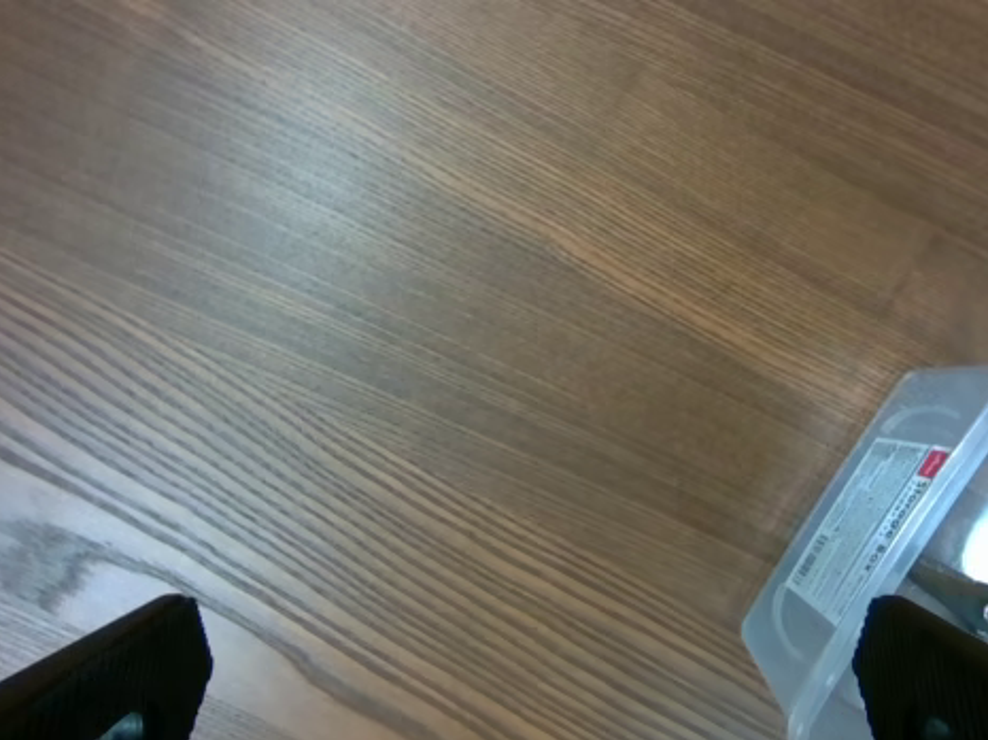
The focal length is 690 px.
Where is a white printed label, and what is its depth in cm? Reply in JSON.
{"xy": [899, 466], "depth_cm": 28.4}
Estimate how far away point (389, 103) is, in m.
0.329
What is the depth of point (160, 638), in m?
0.084
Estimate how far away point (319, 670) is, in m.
0.342
